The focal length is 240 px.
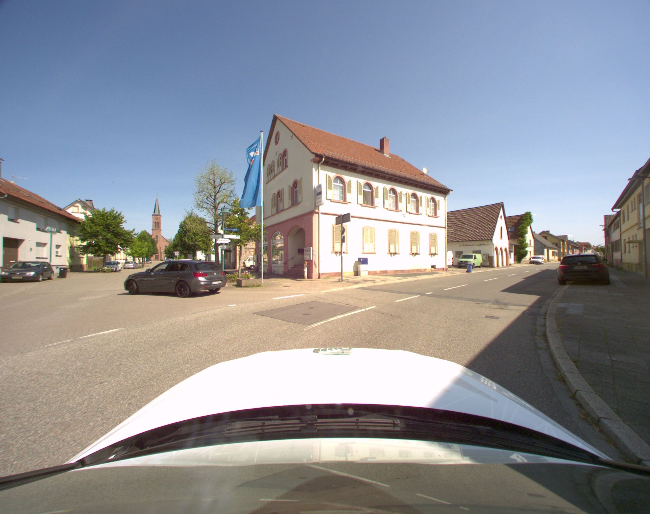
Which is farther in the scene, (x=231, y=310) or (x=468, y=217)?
(x=468, y=217)

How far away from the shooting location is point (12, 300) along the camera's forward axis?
366 inches

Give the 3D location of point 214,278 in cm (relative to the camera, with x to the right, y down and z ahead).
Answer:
(-449, 89, 951)

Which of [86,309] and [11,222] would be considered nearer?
[86,309]

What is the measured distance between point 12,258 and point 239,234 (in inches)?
890

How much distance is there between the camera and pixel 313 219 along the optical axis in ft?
54.9

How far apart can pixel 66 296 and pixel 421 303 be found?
14.9 metres

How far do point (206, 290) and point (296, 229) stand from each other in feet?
36.7

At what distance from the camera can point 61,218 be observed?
29226 millimetres

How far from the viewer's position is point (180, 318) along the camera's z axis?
20.7ft

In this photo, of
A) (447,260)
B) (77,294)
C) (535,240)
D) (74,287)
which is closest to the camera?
(77,294)

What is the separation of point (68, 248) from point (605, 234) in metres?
78.7

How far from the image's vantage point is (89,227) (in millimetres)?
30866

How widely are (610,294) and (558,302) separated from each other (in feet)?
12.6

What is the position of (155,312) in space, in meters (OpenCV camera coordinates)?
(-5.03, 1.62, 7.03)

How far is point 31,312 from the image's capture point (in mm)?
7042

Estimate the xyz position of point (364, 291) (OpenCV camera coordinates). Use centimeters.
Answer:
(162, 164, 1118)

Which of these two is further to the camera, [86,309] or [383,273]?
[383,273]

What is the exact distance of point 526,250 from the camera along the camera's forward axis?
51.1m

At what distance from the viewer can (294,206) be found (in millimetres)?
18977

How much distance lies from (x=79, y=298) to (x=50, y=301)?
2.96ft

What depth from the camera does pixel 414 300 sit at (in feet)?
29.1

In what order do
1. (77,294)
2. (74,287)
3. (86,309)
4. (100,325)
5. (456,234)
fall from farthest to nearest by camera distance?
(456,234) > (74,287) > (77,294) > (86,309) > (100,325)
